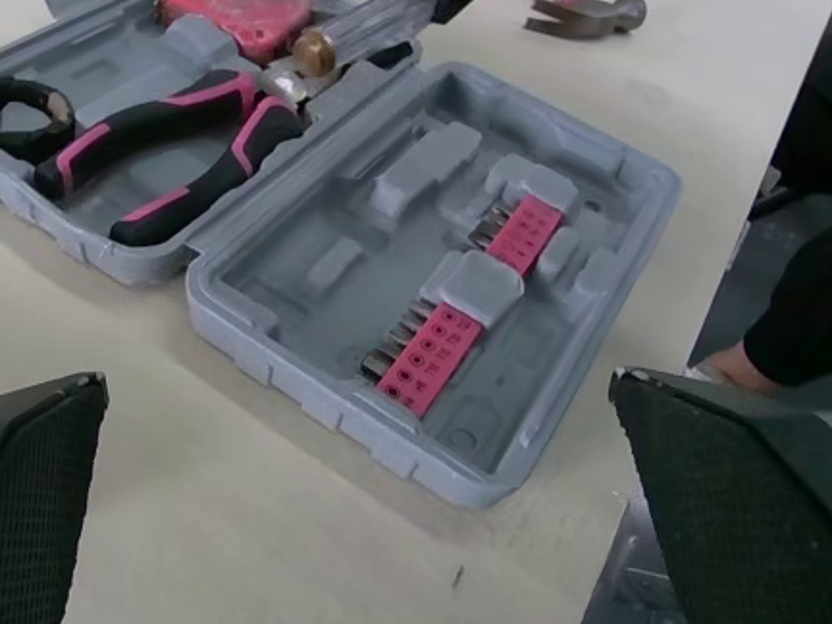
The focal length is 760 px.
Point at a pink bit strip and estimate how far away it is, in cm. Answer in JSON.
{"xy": [440, 347], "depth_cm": 23.8}
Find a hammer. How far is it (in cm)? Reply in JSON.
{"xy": [580, 16], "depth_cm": 42.8}
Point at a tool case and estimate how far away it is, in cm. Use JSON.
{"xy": [307, 264], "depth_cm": 26.0}
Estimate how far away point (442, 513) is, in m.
0.222
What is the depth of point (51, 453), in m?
0.082
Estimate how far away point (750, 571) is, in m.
0.073
